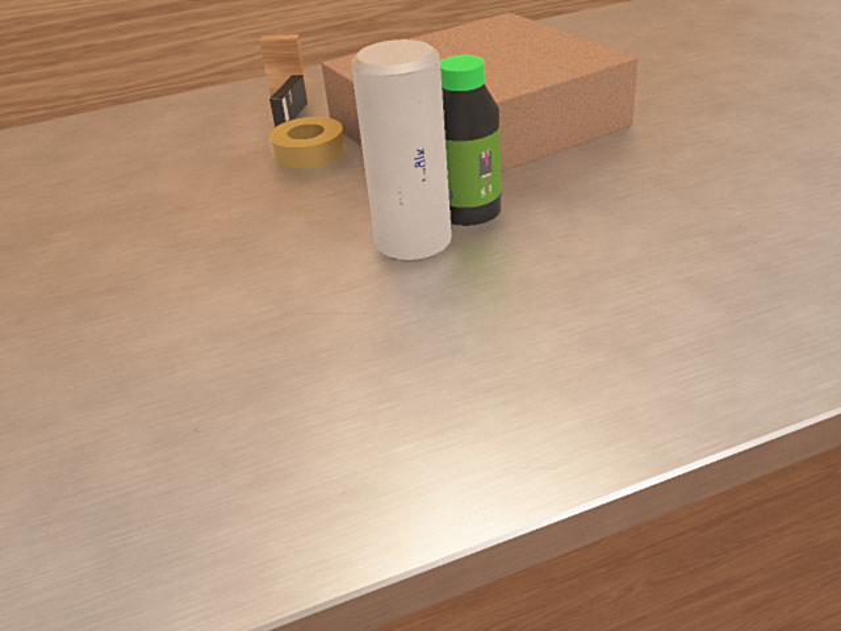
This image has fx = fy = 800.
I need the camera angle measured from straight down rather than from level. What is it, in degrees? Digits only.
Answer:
54
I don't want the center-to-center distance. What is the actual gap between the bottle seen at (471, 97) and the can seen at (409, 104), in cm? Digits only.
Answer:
0.9
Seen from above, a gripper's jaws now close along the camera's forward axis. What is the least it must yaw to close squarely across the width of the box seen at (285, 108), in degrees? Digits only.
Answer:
77
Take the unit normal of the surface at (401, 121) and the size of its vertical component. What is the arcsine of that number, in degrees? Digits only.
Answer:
0
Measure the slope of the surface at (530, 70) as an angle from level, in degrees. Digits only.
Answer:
0
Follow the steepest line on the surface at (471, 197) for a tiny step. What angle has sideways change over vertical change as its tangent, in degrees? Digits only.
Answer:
0
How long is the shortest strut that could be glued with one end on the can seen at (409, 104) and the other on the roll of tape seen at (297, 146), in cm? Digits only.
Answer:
13.0
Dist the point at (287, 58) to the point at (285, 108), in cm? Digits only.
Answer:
7.9
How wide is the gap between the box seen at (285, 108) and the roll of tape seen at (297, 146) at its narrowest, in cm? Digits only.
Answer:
2.9
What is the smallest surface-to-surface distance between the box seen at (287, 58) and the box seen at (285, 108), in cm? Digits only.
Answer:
2.1
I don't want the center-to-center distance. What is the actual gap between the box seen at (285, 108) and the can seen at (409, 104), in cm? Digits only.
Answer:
22.2
